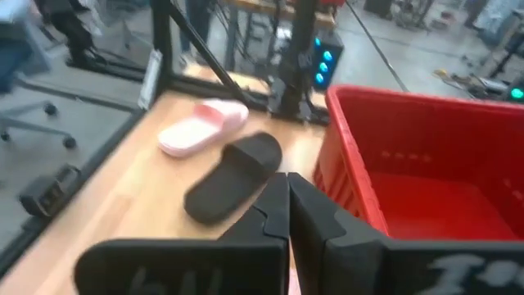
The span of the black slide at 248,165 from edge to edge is 3.7 in.
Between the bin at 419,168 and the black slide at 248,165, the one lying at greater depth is the bin.
